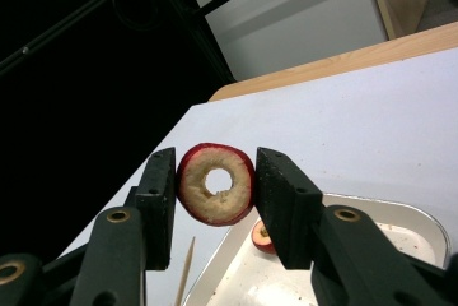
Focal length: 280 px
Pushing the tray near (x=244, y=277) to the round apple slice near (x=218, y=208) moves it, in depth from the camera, closer
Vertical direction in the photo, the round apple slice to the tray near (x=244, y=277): down.
